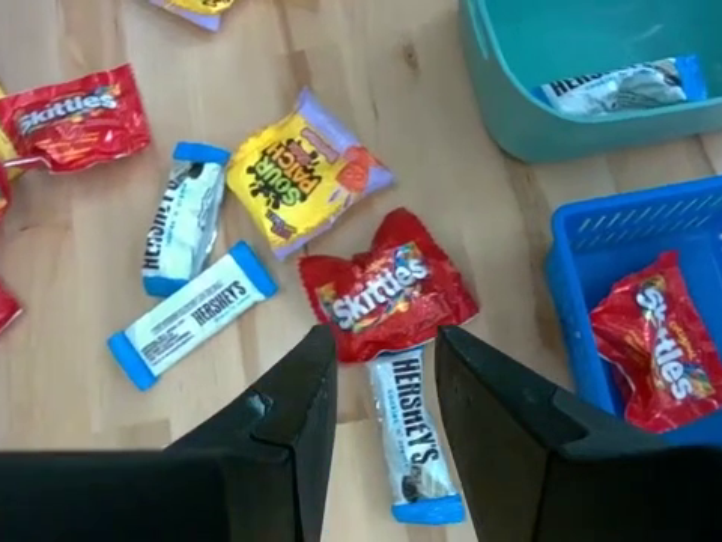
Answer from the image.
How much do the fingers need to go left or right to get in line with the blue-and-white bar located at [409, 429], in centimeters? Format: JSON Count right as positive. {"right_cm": 1.7}
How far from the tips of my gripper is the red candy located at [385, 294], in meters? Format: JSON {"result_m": 0.135}
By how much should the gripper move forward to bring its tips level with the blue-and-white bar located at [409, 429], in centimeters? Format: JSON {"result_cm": 9.8}
